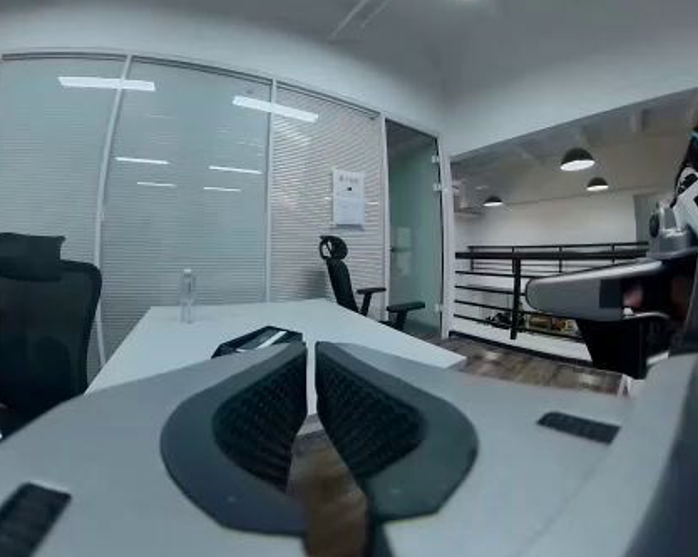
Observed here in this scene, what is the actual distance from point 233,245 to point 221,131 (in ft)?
2.610

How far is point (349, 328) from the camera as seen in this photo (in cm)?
106.6

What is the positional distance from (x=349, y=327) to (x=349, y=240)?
1.088 meters

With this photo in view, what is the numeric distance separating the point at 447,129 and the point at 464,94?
1.565 ft

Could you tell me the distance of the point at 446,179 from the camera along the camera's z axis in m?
2.723

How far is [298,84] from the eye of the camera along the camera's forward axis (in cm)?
159.7

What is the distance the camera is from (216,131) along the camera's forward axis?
1.339 metres

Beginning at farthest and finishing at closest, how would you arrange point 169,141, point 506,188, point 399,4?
point 506,188 > point 399,4 > point 169,141

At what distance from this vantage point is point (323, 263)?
6.332 feet

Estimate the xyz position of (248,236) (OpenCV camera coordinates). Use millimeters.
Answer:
(-665, -265, 1569)

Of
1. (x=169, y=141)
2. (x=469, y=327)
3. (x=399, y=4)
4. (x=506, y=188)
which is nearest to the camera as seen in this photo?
(x=169, y=141)

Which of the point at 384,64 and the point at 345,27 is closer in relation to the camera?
the point at 345,27

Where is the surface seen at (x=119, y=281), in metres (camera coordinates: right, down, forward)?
(-1.340, 0.087, 1.151)

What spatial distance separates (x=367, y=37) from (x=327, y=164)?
5.450 ft

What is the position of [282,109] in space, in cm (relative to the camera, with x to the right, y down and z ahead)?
(-48.2, -127.0, 157.5)

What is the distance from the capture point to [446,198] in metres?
2.744

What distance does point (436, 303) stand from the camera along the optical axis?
2892 millimetres

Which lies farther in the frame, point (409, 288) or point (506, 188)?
point (506, 188)

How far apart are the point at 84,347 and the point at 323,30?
2890mm

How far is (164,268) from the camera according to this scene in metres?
1.297

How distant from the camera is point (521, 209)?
4163 mm

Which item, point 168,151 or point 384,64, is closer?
point 168,151

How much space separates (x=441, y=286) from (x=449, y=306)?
10.14 inches
